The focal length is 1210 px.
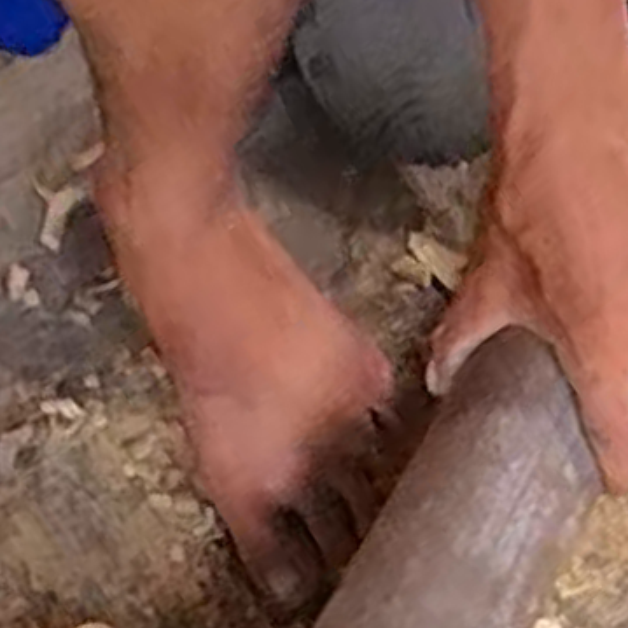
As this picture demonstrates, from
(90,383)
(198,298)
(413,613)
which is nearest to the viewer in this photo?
(413,613)

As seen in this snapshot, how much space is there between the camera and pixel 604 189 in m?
0.469

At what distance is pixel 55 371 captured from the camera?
616 millimetres

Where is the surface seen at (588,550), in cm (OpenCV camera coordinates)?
(13.1, 11.2, 55.8)

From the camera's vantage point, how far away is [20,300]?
2.091 feet

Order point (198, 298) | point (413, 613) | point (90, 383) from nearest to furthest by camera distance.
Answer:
1. point (413, 613)
2. point (198, 298)
3. point (90, 383)

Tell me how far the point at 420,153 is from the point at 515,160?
178mm

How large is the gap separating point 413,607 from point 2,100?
36.8cm

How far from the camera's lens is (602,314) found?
47.4cm

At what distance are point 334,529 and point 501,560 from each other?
12.0 cm

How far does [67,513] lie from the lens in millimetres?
585

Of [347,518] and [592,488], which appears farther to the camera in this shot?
[347,518]

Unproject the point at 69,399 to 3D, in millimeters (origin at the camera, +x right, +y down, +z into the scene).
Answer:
(-119, 43, 608)

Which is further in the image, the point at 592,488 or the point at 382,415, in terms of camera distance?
the point at 382,415

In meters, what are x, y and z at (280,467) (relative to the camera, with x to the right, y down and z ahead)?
(-0.015, 0.071, 0.555)

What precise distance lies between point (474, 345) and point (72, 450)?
0.211 metres

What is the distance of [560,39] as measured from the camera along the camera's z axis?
455 millimetres

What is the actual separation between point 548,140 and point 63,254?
0.275 m

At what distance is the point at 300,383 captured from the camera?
0.553 meters

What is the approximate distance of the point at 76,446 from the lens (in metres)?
0.598

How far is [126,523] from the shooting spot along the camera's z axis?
1.907 ft

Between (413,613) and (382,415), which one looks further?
(382,415)

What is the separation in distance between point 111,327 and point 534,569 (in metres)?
0.263
